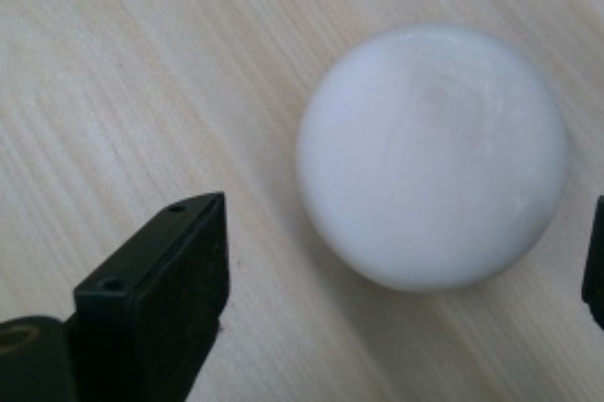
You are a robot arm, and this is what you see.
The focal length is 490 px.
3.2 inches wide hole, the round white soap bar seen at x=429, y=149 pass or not Yes
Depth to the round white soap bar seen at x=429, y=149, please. 4 inches
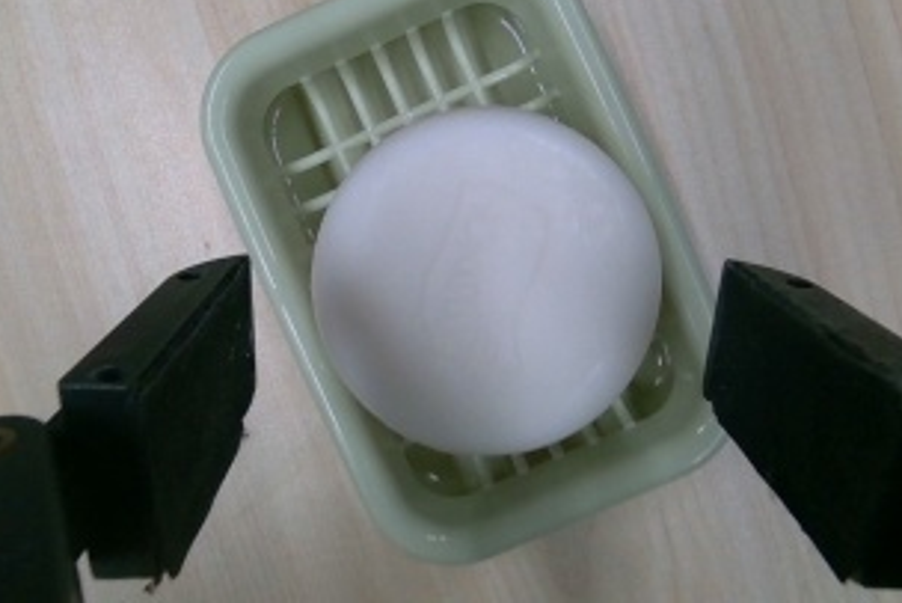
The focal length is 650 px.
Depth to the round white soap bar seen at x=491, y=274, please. 4 inches
